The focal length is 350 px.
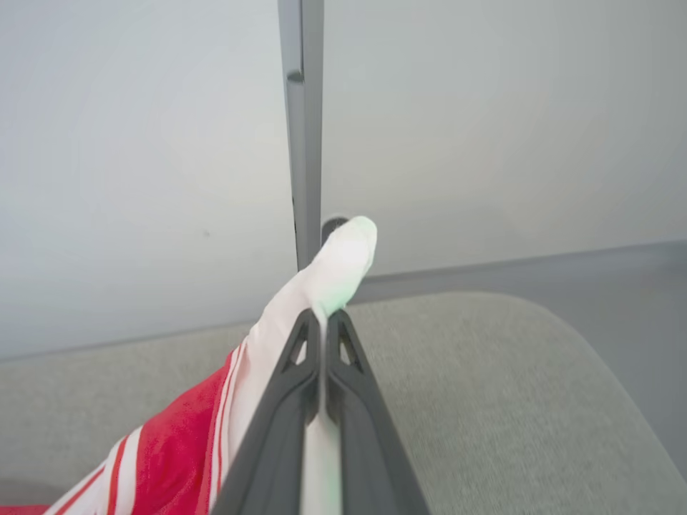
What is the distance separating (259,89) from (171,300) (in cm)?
28.3

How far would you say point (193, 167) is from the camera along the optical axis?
30.7 centimetres

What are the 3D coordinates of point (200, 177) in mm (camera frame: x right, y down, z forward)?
(-132, -74, 316)

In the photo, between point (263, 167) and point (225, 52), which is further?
point (263, 167)

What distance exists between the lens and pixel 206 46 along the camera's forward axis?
243 mm

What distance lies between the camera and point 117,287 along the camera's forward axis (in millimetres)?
385

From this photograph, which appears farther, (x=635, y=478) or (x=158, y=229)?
(x=158, y=229)

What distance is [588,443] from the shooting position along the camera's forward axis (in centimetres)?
25.0

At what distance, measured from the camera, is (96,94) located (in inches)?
9.45

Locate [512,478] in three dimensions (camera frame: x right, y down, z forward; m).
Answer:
(0.107, 0.140, 0.230)

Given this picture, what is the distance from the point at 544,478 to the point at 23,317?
1.720ft

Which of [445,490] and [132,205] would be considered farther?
[132,205]

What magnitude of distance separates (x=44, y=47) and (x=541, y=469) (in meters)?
0.426

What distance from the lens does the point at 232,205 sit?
0.351 meters

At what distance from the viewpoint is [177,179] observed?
1.016 feet

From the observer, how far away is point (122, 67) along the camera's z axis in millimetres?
234

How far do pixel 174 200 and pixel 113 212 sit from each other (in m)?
0.057

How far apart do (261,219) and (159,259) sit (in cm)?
12.0

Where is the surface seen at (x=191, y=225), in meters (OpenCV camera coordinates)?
(-0.157, -0.033, 0.352)

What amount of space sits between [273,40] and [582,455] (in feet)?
1.197

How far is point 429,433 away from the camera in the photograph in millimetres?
241
